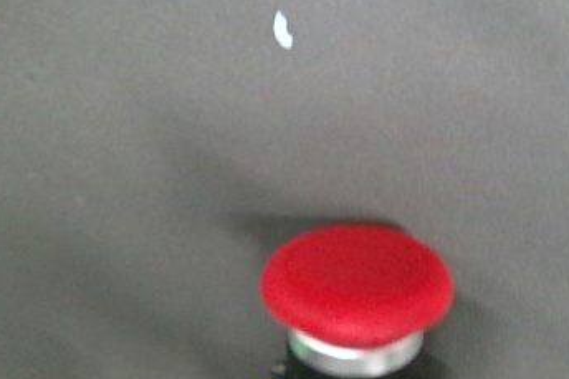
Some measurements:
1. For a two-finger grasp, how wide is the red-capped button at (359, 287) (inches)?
1.5 in
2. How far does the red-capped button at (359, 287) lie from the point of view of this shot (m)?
0.124 m
